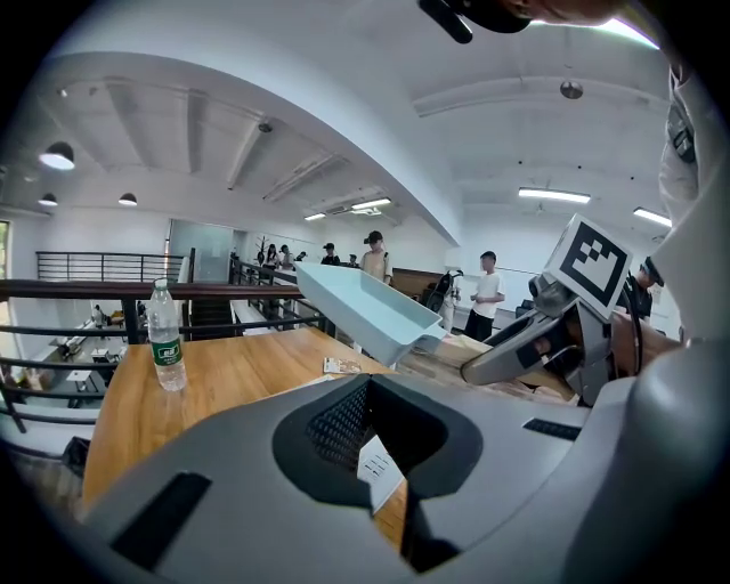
From the lens, the surface at [339, 250] is about 6.4 meters away.
The distance from the camera to the surface at [248, 209] is 4.9 meters.
Relative to the camera, the pan @ [365, 308] sits at a depth of 0.3 meters.
From the lens, the surface at [282, 146] is about 2.7 meters away.
The real-world distance between the surface at [248, 209] and the surface at [283, 161] is approximately 2.7 meters.
Along the camera's viewing axis, the surface at [395, 169] is 1.5 meters out.
The actual distance between the pan @ [365, 308] and the surface at [205, 294] is close to 0.9 meters.
